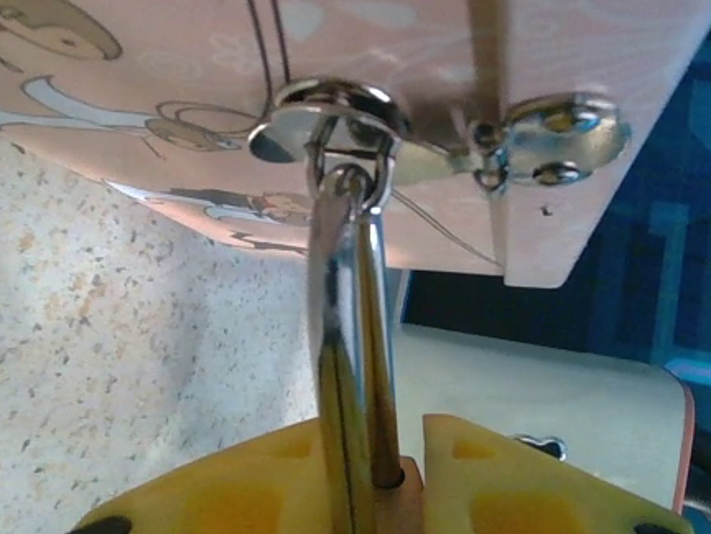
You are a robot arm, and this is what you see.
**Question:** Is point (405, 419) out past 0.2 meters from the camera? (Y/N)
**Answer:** Y

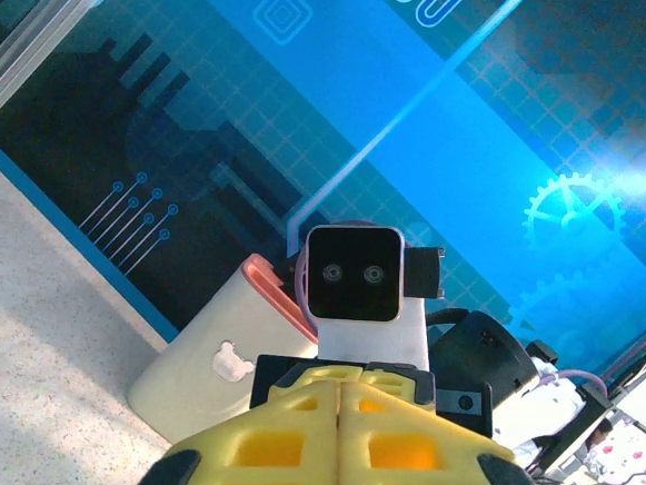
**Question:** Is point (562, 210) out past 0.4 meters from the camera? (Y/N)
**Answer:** Y

